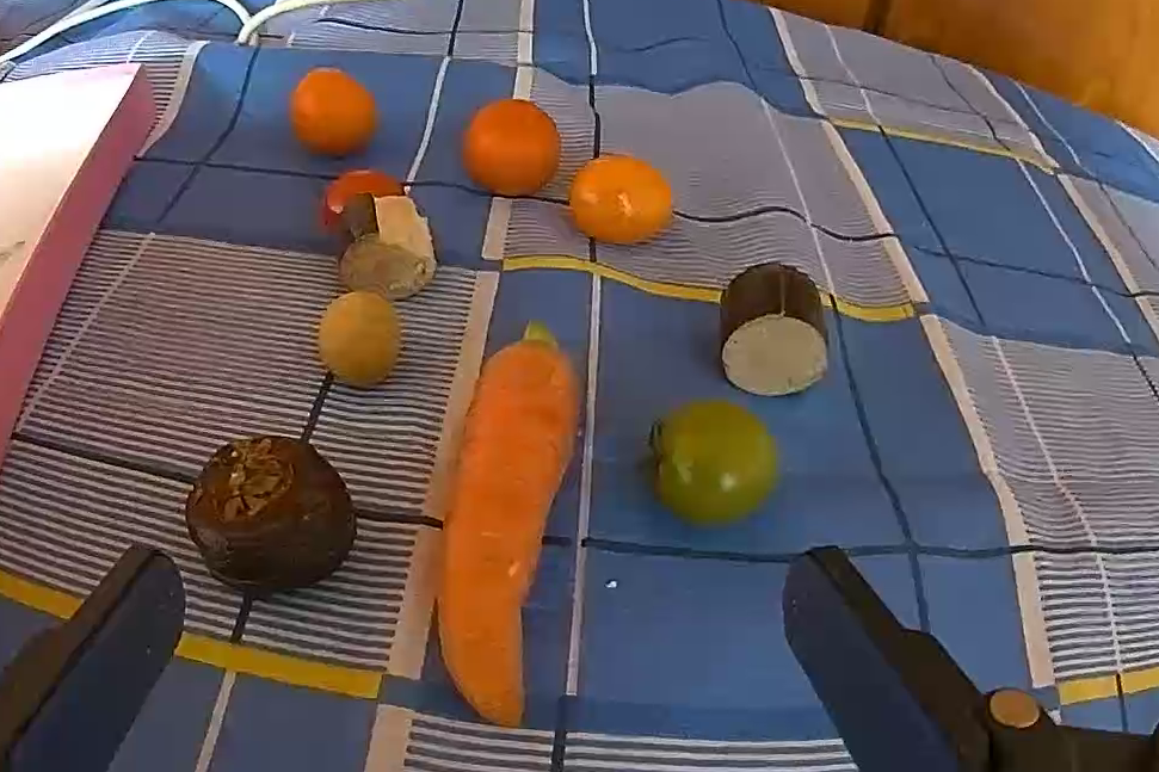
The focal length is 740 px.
the carrot measured width: 2.4 cm
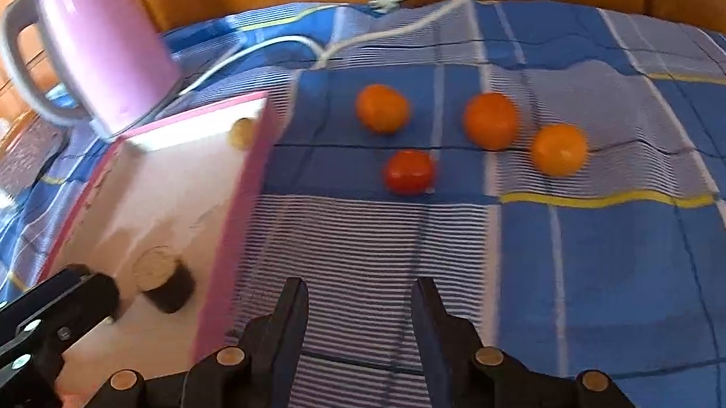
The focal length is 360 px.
the red tomato measured width: 3.3 cm
